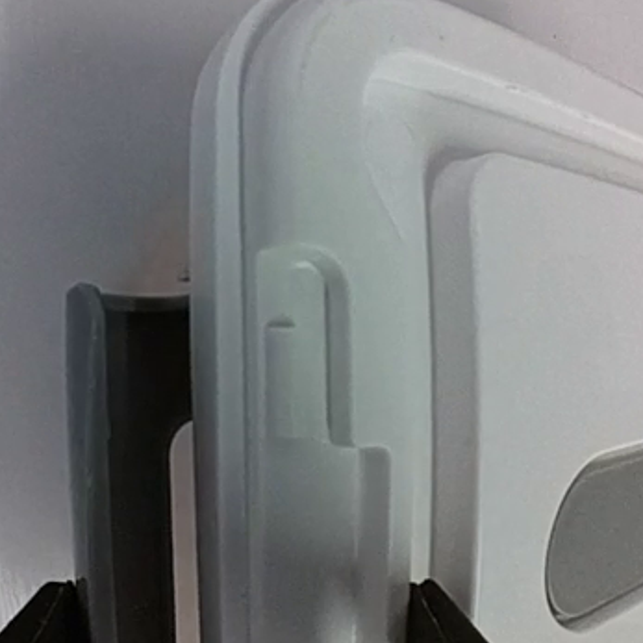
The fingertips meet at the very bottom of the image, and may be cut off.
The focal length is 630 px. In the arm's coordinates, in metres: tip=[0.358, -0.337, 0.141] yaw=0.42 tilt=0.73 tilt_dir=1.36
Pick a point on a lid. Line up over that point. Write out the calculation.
Lid: at (508, 310)
Spot straight below the gripper: (240, 616)
Error right in the picture: about 0.047 m
Error up in the picture: about 0.050 m
Picture right, in the arm's axes = (cos(yaw), sin(yaw)) = (cos(0.42), sin(0.42)) = (0.913, 0.408)
Picture up, in the arm's axes = (-sin(yaw), cos(yaw)) = (-0.408, 0.913)
Move = error right * picture right + error up * picture up = 0.047 * (0.913, 0.408) + 0.050 * (-0.408, 0.913) = (0.023, 0.065) m
New position = tip + move = (0.358, -0.337) + (0.023, 0.065) = (0.381, -0.272) m
Distance to move = sqrt(0.023^2 + 0.065^2) = 0.069 m
Lined up already (within 0.02 m)? 0.069 >= 0.02, so no
